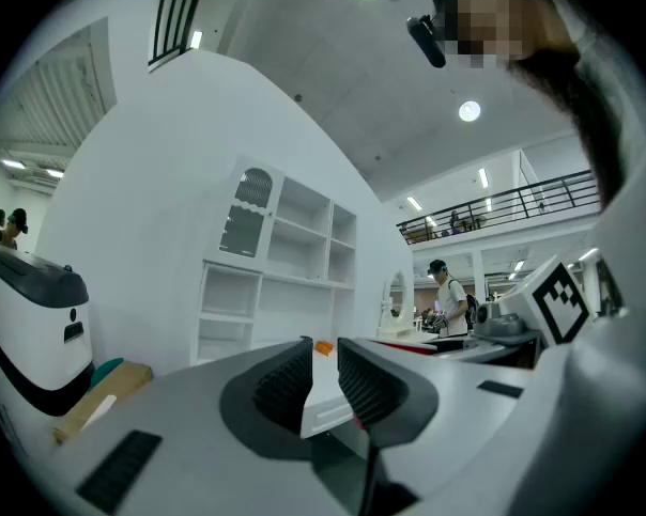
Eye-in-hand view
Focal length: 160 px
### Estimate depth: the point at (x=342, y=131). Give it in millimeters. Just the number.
4081

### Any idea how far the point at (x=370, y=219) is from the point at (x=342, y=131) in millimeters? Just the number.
3980

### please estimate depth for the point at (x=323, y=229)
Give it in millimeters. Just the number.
1148

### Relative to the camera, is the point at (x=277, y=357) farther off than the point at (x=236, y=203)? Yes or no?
No

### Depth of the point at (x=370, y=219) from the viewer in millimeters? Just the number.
1862

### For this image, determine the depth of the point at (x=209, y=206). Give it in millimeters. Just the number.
865

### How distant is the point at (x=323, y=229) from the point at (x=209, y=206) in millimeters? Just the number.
780

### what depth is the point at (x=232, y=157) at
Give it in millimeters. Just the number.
984

